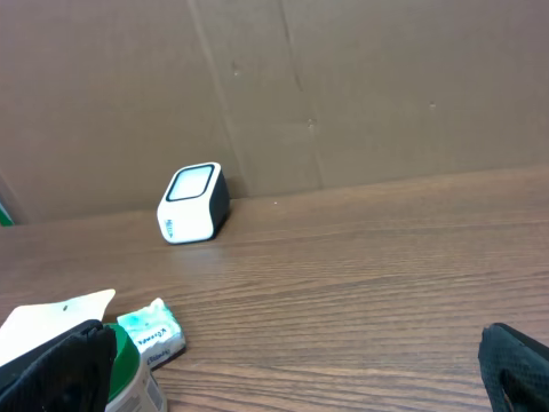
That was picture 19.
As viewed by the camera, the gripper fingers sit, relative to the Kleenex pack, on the right.
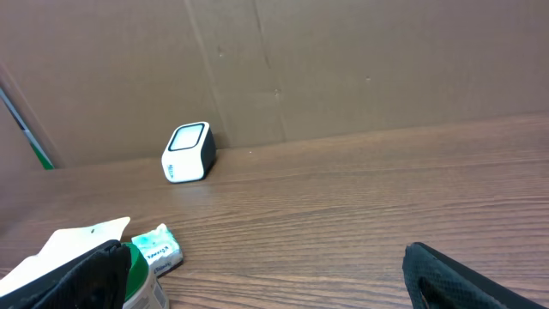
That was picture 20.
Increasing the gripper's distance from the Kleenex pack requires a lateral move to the right.
